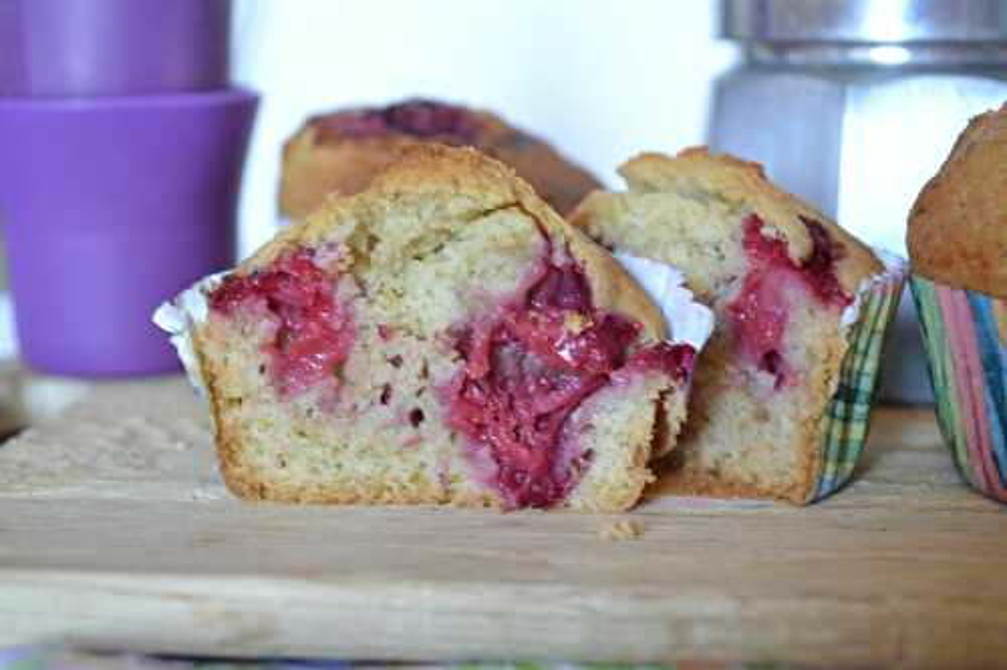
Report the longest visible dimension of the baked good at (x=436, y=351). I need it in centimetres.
7.6 cm

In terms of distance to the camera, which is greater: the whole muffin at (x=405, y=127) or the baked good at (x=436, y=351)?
the whole muffin

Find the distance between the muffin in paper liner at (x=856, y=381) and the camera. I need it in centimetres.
31.0 cm

